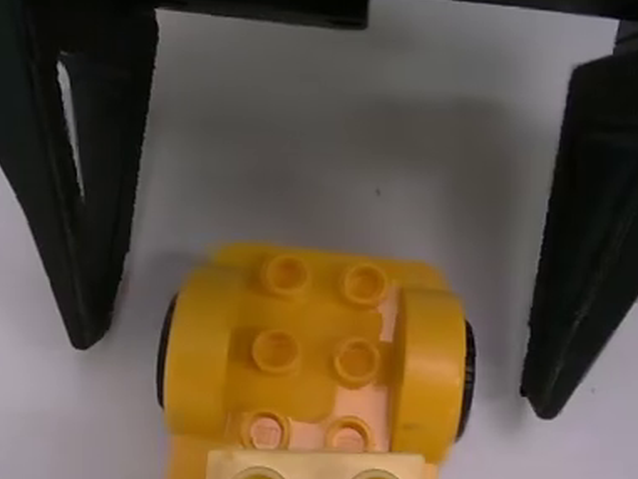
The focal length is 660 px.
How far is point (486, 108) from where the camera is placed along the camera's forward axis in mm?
180

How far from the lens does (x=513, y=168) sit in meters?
0.173

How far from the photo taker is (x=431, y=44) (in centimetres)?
18.8

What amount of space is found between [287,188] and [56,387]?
0.074 meters

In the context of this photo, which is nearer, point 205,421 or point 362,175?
point 205,421

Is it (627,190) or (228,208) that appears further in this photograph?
(228,208)

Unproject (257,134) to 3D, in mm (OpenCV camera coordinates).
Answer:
(-16, -27, 175)

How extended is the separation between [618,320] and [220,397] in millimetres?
74

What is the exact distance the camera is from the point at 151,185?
0.550 ft

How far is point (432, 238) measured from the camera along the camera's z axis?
0.164 metres

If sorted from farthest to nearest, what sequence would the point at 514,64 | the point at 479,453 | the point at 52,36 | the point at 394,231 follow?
the point at 514,64 → the point at 394,231 → the point at 479,453 → the point at 52,36

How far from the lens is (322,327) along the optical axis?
13.2 cm

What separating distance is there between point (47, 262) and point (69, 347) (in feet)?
0.108

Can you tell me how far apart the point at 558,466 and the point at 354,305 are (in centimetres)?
6.0

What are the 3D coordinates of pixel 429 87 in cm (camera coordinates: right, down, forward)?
(3.0, -4.0, 18.2)

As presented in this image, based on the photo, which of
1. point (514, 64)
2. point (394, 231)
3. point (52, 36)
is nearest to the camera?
point (52, 36)

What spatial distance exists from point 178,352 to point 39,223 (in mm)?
35

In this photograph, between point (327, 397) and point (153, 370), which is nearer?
point (327, 397)

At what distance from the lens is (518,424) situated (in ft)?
0.477

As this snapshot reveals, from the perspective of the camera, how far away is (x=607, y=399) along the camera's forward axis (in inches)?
5.85

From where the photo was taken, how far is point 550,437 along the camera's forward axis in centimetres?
14.5

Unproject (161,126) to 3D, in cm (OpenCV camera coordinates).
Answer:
(-4.1, -2.9, 17.5)

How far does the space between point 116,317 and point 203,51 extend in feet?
0.257
